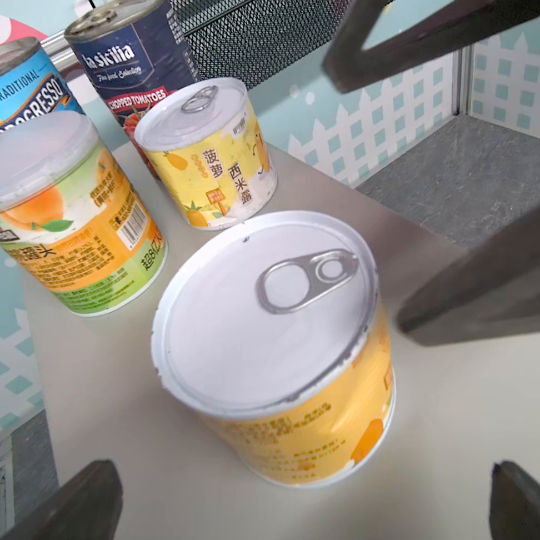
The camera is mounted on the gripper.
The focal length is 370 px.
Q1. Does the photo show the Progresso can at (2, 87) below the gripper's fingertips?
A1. no

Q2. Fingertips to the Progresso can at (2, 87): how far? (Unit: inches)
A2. 10

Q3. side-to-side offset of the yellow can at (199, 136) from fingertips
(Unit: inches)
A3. left 2

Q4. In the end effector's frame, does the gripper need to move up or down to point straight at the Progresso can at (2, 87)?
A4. up

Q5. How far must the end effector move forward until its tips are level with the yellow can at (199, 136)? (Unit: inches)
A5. 6

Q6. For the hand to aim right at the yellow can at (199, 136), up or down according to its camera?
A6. up

